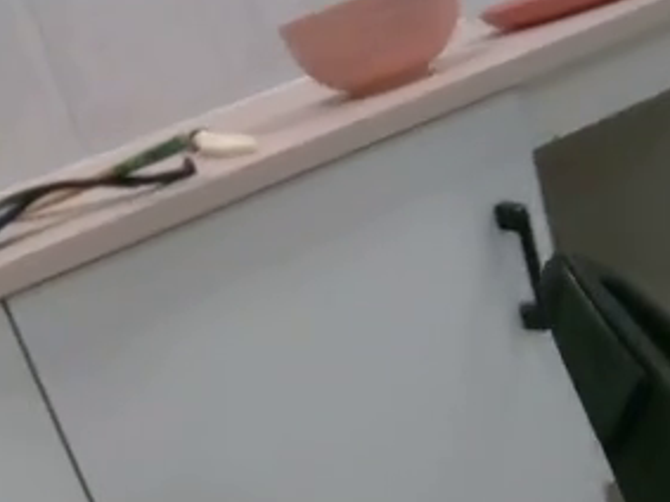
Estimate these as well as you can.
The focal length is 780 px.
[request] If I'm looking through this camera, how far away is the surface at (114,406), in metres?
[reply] Depth: 0.467 m.
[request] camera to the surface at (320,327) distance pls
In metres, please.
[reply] Estimated at 0.536 m.
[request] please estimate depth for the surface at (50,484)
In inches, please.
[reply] About 17.7 in.
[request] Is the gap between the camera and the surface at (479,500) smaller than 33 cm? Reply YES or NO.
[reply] NO
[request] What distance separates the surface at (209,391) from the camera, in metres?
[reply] Estimated at 0.498 m.
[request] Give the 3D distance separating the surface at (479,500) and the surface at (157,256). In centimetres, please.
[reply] It comes to 33.1 cm.
